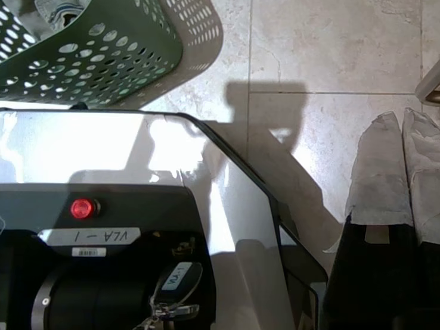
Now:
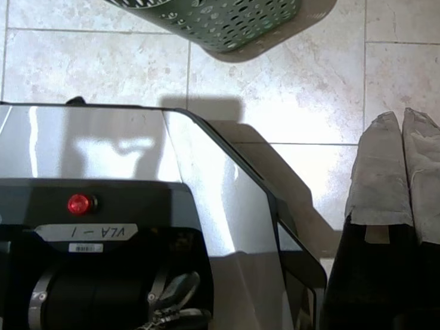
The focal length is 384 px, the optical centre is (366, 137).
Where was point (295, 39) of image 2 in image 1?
[177, 91]
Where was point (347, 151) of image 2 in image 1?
hidden
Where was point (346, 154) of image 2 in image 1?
hidden
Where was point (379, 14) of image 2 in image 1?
[263, 64]
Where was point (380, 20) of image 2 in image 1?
[265, 70]
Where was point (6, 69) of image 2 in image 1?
out of view
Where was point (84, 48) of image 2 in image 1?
out of view
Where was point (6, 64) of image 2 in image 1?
out of view
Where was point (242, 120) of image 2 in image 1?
hidden
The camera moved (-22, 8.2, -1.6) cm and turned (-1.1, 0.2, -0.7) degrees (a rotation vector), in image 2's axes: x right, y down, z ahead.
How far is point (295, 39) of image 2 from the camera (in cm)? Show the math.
In image 1: (177, 91)
Lens distortion: small
Without the rotation = (177, 91) rotated by (1.1, -0.2, 0.7) degrees = (175, 81)
Shift in x = 175 − 295 = -120 px
Pixels from centre = 175 − 366 = -191 px
Depth = (focal length × move right − pixels from centre × move ahead) ÷ shift = (384 × (-22) − (-191) × (-1.6)) ÷ (-120) = (-8448 − 305.6) ÷ (-120) = -8753.6 ÷ (-120) = 72.9 cm
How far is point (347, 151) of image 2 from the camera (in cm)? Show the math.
In image 1: hidden, so can't triangulate
Estimated depth ≈ 73.0 cm
